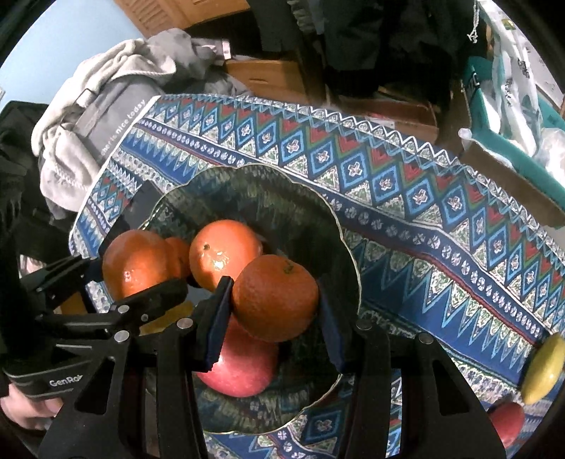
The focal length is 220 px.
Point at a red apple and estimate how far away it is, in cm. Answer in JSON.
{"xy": [246, 367], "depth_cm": 12.2}
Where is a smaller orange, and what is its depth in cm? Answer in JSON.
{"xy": [275, 295], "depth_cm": 9.5}
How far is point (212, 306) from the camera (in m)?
0.09
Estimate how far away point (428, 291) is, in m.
0.13
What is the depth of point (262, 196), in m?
0.23
